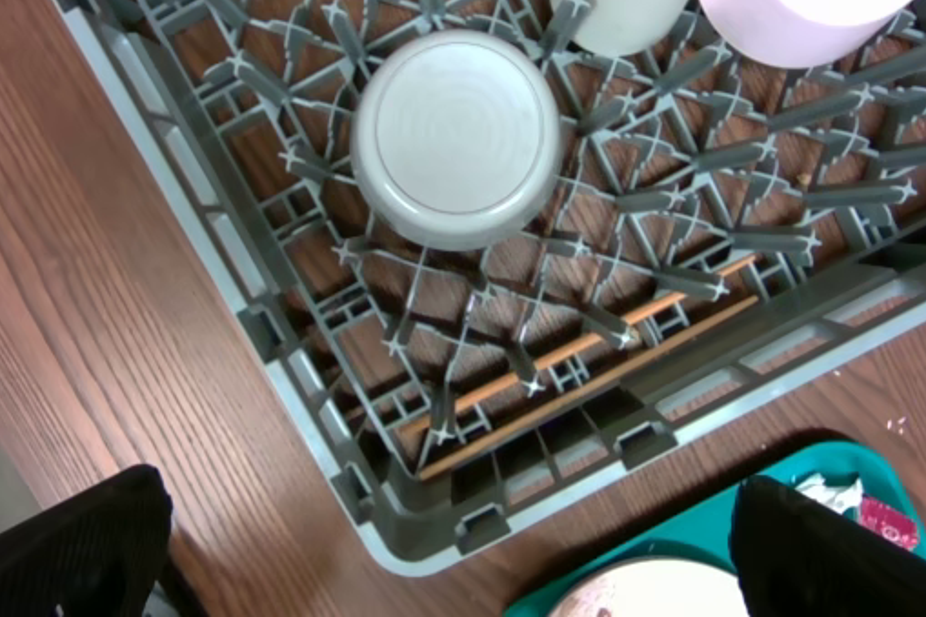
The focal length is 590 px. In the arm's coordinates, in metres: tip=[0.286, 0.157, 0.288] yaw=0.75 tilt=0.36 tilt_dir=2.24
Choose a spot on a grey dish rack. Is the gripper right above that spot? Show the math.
Grey dish rack: at (921, 259)
Going straight down, the gripper lands at: (437, 299)
Offset right in the image ≈ 0.273 m
Offset up in the image ≈ 0.032 m
Image right, in the arm's axes = (cos(yaw), sin(yaw)) = (cos(0.75), sin(0.75)) = (0.732, 0.682)
Image up, in the arm's axes = (-sin(yaw), cos(yaw)) = (-0.682, 0.732)
Move = offset right · image right + offset up · image up = 0.273 · (0.732, 0.682) + 0.032 · (-0.682, 0.732) = (0.178, 0.210) m
Target = tip + move = (0.286, 0.157) + (0.178, 0.210) = (0.464, 0.367) m
Distance to move = √(0.178² + 0.210²) = 0.275 m
Lined up (within 0.02 m)? 0.275 ≥ 0.02, so no
